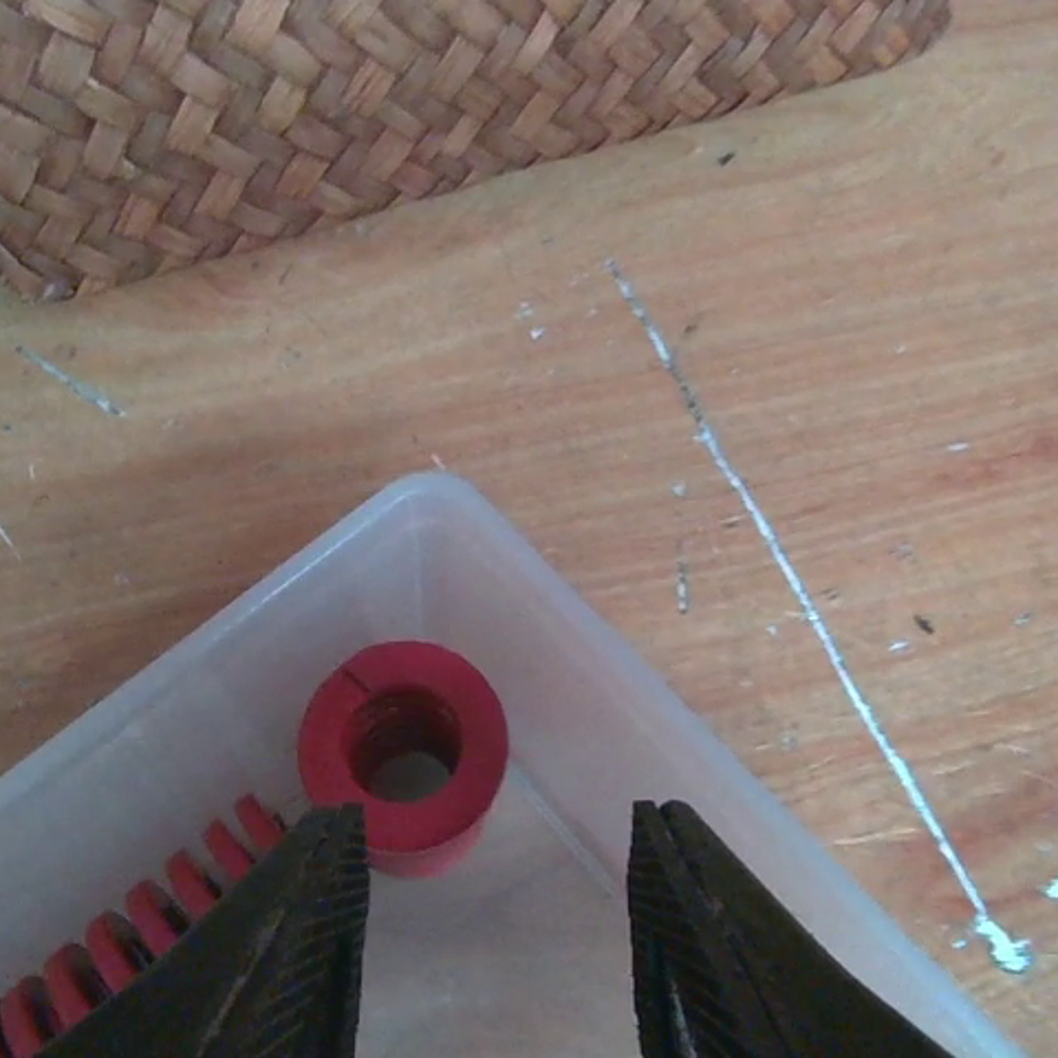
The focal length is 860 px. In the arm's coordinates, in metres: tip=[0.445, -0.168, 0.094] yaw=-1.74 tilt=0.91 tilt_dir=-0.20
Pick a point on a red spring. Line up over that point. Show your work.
Red spring: pixel (406, 757)
Spot straight below the gripper: (483, 894)
Error right in the image: about -0.012 m
Error up in the image: about 0.019 m
Image right, in the arm's axes = (cos(yaw), sin(yaw)) = (cos(-1.74), sin(-1.74)) = (-0.168, -0.986)
Image up, in the arm's axes = (-sin(yaw), cos(yaw)) = (0.986, -0.168)
Move = error right * image right + error up * image up = -0.012 * (-0.168, -0.986) + 0.019 * (0.986, -0.168) = (0.021, 0.009) m
New position = tip + move = (0.445, -0.168) + (0.021, 0.009) = (0.466, -0.159) m
Distance to move = sqrt(0.021^2 + 0.009^2) = 0.023 m
Lined up already (within 0.02 m)? 0.023 >= 0.02, so no
